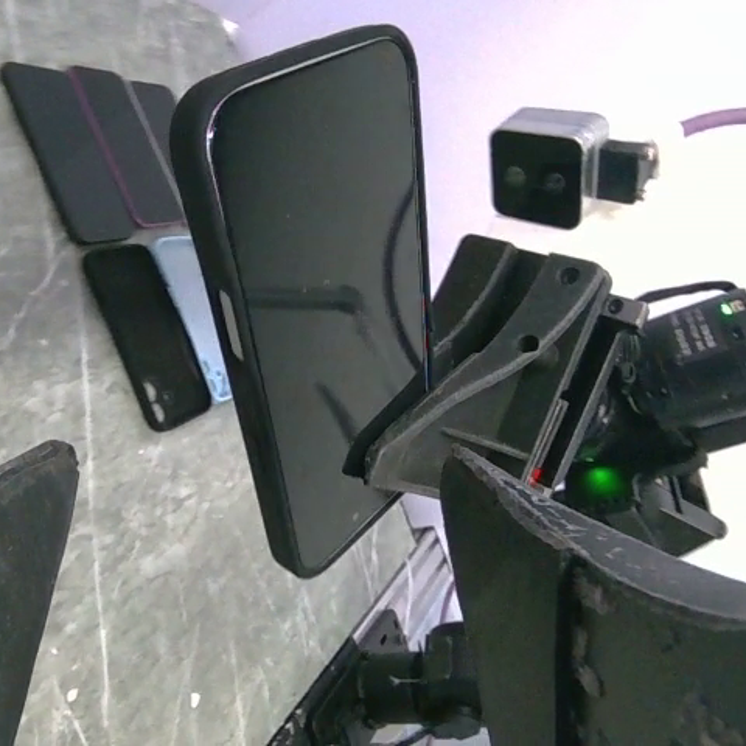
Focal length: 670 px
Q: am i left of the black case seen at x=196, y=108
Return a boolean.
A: False
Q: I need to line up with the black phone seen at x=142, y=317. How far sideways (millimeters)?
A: Left by 111 mm
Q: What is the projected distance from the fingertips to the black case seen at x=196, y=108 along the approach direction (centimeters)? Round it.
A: 5 cm
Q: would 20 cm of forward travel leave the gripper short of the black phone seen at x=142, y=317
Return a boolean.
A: True
